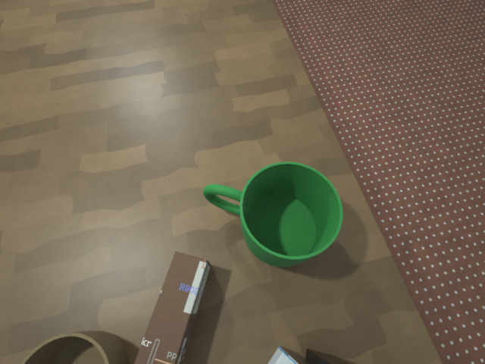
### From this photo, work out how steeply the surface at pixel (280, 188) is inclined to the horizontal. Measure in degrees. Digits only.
86

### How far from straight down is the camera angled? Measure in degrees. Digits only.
25

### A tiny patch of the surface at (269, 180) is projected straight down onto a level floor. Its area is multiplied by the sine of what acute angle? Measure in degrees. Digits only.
2

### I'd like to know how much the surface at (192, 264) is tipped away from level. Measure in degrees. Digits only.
0

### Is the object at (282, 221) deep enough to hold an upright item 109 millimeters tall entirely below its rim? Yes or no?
no

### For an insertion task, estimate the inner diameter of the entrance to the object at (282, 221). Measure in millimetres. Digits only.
83

